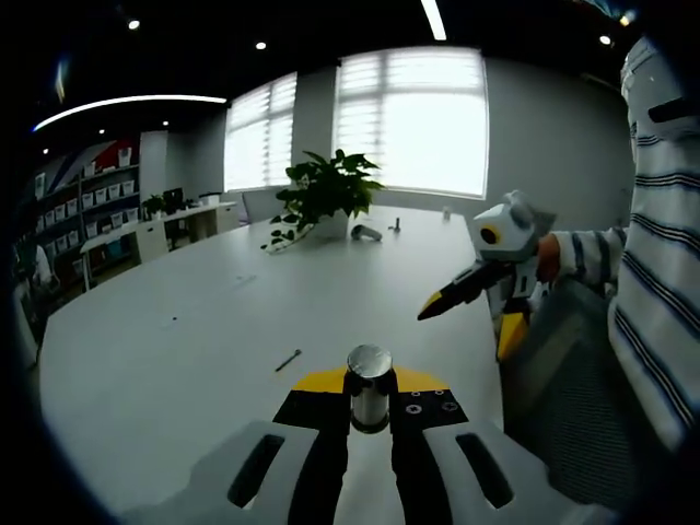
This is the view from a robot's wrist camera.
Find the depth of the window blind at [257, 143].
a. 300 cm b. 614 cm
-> a
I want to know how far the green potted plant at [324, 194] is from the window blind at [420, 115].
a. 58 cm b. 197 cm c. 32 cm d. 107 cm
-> b
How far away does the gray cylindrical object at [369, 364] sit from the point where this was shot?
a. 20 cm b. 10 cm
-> b
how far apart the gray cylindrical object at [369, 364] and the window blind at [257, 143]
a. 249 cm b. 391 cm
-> b
